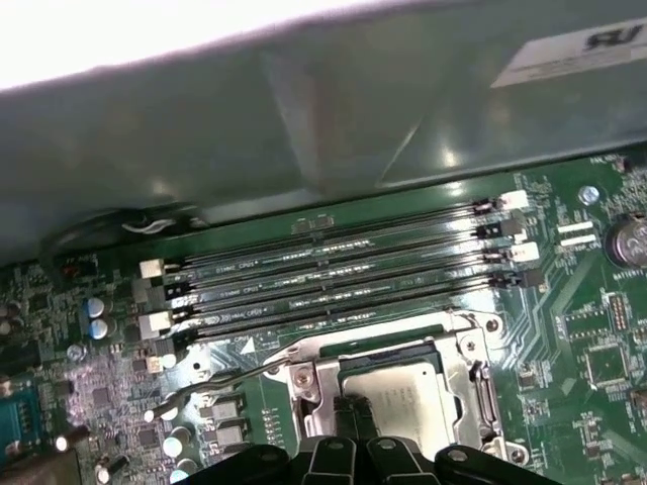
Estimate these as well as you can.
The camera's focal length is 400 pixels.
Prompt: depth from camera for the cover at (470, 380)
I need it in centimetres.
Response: I'd estimate 16.2 centimetres.

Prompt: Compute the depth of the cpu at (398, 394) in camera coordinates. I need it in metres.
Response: About 0.160 metres.

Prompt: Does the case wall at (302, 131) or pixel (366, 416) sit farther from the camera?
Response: Pixel (366, 416), it's more distant.

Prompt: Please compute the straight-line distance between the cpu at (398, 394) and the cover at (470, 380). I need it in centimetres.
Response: The distance is about 3.0 centimetres.

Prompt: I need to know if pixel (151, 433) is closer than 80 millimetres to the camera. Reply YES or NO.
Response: NO

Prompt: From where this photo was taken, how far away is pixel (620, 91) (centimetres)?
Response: Somewhere near 9.0 centimetres.

